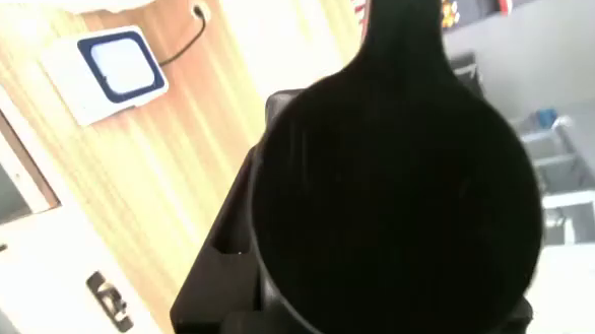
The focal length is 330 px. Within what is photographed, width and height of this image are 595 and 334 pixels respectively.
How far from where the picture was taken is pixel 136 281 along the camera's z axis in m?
0.46

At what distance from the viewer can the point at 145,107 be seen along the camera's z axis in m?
0.51

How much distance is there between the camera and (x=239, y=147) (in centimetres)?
65.7

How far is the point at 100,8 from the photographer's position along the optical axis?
0.44 meters

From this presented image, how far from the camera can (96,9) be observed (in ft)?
1.47

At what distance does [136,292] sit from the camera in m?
0.46

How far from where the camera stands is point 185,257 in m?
0.52
